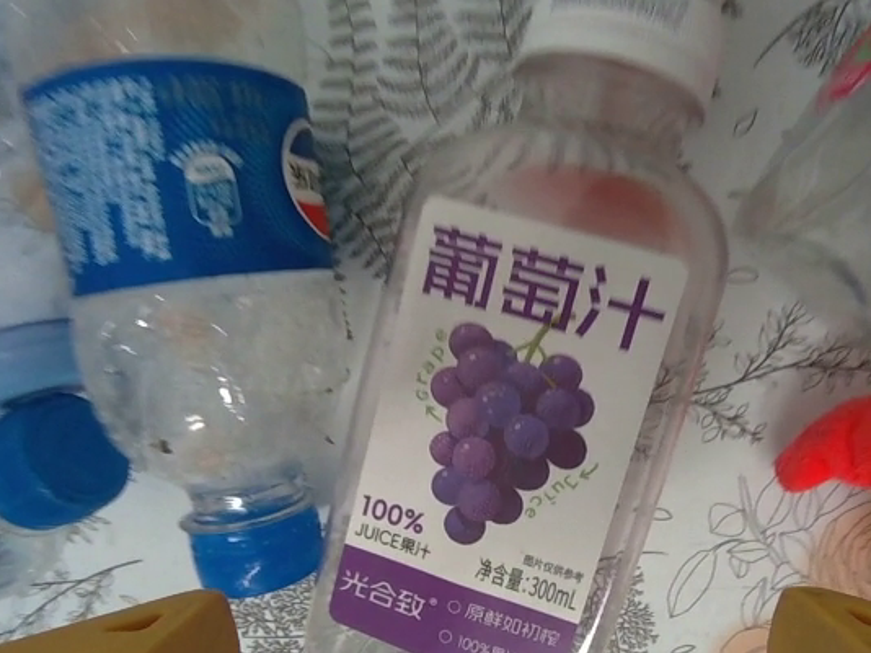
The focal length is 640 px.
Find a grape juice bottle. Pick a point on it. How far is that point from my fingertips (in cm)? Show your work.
Where the fingertips would meet: pixel (504, 624), depth: about 9.4 cm
Grape juice bottle: pixel (524, 441), depth: about 12.7 cm
Ahead = object depth - fingertip depth = 12.7 - 9.4 = 3.3 cm
Right of the fingertips: about 0.4 cm
Down from the fingertips: about -2.4 cm
Distance = sqrt(ahead^2 + right^2 + down^2) = sqrt(3.3^2 + 0.4^2 + (-2.4)^2) = 4.1 cm
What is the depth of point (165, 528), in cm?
19.3
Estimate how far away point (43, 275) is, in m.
0.191
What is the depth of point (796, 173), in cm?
11.9
